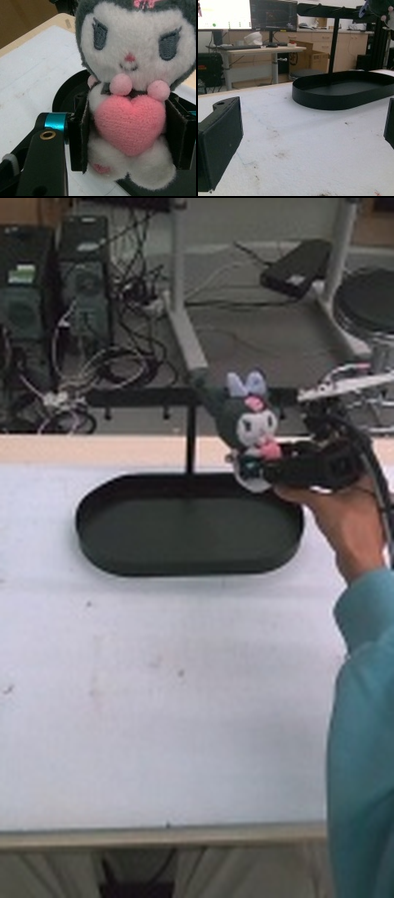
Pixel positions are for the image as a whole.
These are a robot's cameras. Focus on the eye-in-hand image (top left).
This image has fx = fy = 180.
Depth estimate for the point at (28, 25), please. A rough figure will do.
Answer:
1.82 m
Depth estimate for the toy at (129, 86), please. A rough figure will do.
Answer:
0.08 m
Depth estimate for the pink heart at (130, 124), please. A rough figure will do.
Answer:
0.07 m
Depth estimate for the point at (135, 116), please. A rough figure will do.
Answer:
0.07 m
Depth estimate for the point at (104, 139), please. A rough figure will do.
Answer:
0.08 m
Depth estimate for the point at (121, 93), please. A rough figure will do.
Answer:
0.08 m
